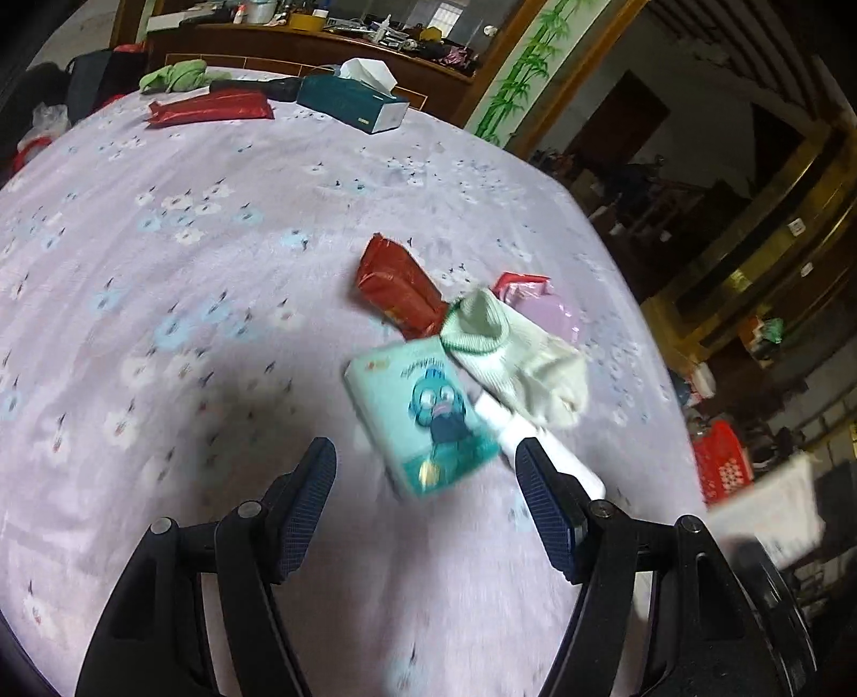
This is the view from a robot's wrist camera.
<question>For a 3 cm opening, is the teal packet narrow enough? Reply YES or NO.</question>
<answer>NO.</answer>
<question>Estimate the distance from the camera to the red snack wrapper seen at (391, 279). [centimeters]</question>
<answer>17.2</answer>
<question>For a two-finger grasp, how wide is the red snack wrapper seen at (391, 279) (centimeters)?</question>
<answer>3.4</answer>
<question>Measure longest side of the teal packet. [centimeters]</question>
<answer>7.2</answer>
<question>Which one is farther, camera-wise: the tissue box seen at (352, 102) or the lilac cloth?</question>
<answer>tissue box</answer>
